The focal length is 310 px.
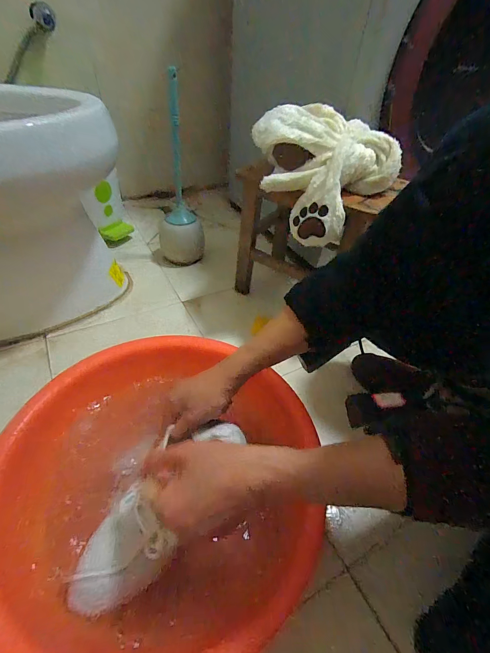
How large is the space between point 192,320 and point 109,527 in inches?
17.20

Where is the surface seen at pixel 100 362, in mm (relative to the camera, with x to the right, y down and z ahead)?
(-212, 53, 454)

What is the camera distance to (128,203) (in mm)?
1093

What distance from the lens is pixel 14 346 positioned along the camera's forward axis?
63.0 centimetres

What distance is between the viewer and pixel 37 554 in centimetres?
33.3

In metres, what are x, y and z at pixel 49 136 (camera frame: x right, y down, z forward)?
(-0.289, -0.282, 0.457)

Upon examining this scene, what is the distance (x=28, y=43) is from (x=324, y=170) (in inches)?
39.56

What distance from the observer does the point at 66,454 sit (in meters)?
0.408

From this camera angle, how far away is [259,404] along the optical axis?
0.421 m

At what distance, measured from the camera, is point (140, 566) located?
33.3cm

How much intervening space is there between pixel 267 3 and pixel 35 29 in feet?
2.295

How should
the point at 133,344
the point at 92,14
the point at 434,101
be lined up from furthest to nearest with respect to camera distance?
the point at 92,14 > the point at 434,101 > the point at 133,344

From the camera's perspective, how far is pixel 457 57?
62.6 centimetres

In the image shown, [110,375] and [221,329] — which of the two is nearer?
[110,375]

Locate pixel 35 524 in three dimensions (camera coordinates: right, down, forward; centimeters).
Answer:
(-23.8, 22.4, 34.9)

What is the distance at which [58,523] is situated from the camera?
36.3 cm

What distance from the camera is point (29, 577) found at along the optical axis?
0.316 meters

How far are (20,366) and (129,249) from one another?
0.436 metres

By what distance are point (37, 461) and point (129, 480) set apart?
0.115m

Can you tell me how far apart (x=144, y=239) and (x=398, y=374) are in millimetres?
798

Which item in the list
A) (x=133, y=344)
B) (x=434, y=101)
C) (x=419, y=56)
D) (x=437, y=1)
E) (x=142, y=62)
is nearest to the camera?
(x=133, y=344)

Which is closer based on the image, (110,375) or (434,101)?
(110,375)

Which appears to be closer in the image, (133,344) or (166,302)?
(133,344)
